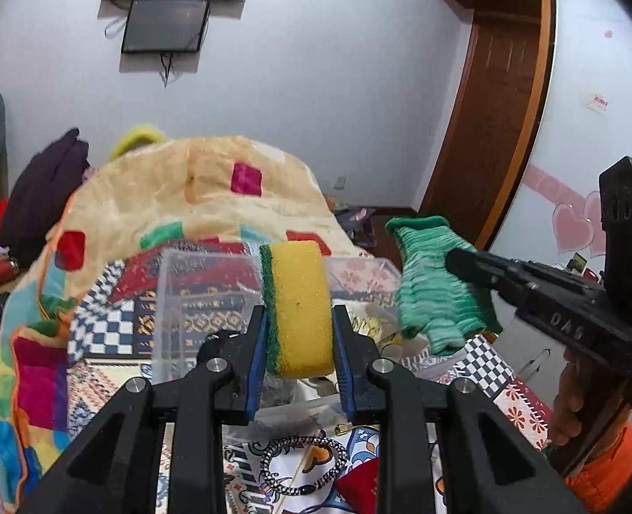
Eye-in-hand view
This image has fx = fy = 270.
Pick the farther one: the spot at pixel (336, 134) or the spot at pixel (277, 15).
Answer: The spot at pixel (336, 134)
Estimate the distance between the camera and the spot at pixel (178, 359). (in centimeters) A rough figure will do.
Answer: 21 cm
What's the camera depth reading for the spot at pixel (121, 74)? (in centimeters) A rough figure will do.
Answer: 85 cm
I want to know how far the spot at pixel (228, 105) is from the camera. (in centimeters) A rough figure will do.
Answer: 124 cm
